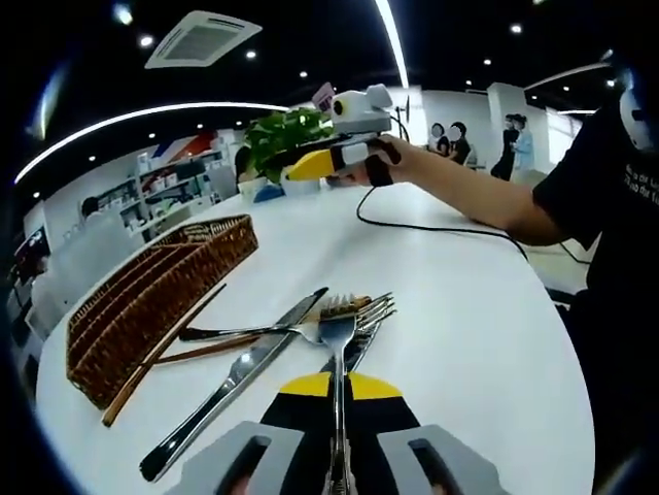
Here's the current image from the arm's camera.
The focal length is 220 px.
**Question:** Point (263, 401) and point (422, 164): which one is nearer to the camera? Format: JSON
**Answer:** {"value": "point (263, 401)"}

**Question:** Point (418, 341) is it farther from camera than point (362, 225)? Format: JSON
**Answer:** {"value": false}

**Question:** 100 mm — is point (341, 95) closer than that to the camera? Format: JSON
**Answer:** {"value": false}

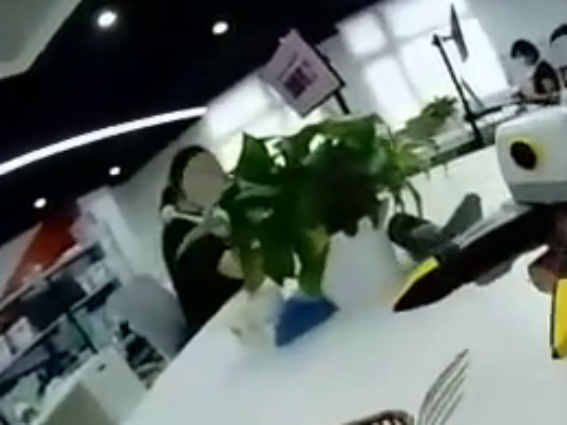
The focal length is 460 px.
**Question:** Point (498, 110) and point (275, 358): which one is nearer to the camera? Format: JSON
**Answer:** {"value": "point (275, 358)"}

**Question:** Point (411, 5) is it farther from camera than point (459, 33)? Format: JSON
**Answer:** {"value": true}

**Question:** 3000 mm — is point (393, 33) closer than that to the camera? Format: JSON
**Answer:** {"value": false}

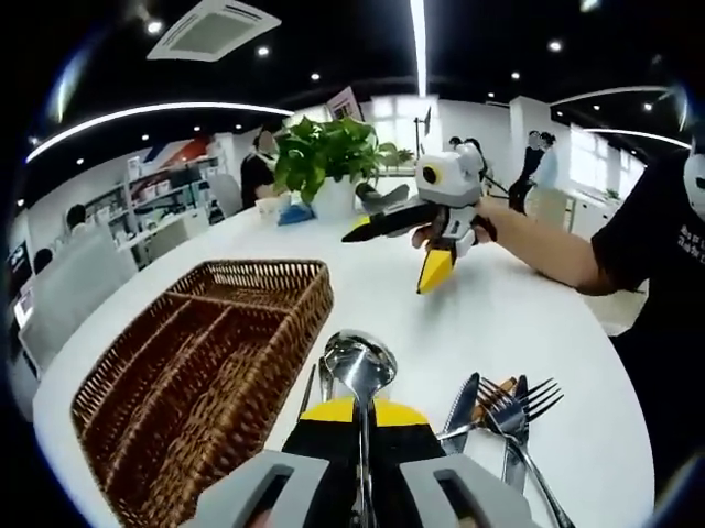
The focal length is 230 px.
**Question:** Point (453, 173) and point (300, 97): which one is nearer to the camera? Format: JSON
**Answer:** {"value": "point (453, 173)"}

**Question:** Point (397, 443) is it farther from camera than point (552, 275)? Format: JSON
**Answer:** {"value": false}

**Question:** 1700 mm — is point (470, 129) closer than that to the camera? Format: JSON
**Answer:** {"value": false}

